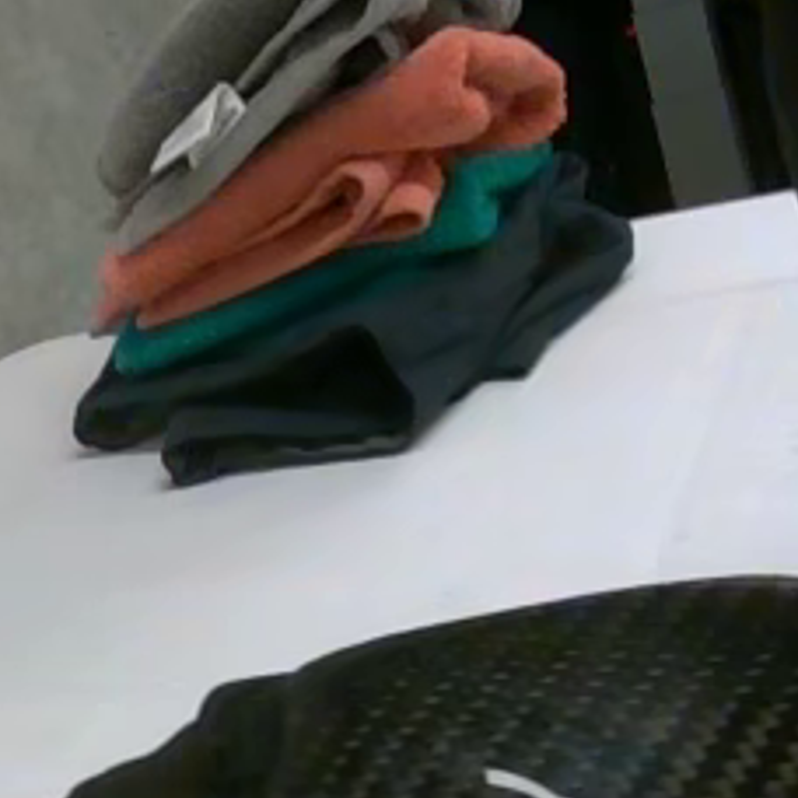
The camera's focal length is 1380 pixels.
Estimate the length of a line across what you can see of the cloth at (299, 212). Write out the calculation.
Real span: about 23.0 cm
Edges: (137, 314), (547, 58)
Span in the image = sqrt((547 - 137)^2 + (314 - 58)^2) = 483 px
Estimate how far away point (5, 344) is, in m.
1.009
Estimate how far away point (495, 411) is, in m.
0.595
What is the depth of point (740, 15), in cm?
165.8
